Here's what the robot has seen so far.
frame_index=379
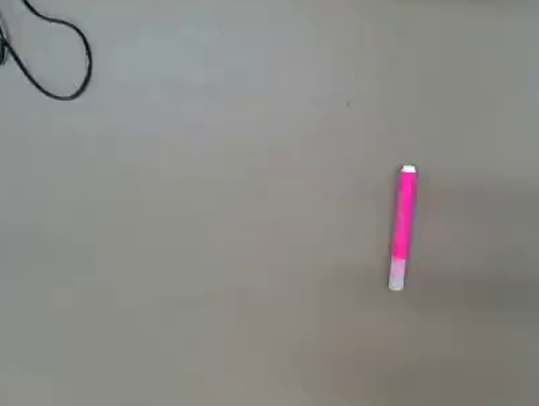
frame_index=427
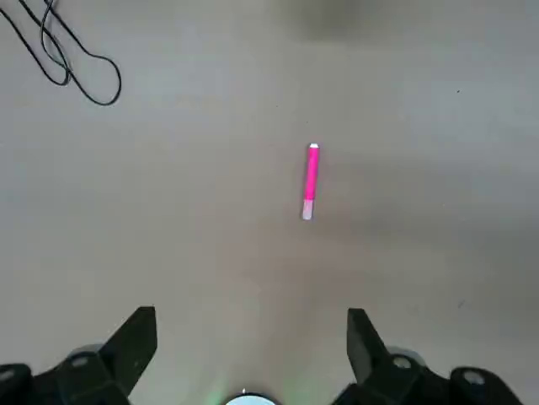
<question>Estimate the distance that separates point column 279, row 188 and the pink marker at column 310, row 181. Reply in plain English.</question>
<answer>Roughly 2.2 inches in a straight line.</answer>
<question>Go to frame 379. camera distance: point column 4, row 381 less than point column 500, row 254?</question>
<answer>no</answer>
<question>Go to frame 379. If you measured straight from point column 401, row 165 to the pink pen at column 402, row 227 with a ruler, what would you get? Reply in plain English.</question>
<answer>I get 2.5 inches.</answer>
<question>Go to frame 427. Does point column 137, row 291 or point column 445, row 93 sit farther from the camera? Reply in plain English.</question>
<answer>The more distant is point column 137, row 291.</answer>
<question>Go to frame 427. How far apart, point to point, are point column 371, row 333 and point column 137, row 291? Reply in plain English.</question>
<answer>Somewhere around 24.3 inches.</answer>
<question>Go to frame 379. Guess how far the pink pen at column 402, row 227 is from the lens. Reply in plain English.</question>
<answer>21.1 inches or so.</answer>
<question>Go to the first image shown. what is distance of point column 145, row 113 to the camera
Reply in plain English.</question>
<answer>That's 22.5 inches.</answer>
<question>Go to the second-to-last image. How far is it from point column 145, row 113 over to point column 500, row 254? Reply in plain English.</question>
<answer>Around 15.8 inches, point to point.</answer>
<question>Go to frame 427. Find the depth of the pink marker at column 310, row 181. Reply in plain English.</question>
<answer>Close to 22.3 inches.</answer>
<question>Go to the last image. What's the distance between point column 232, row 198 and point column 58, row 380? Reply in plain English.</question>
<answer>Approximately 19.7 inches.</answer>
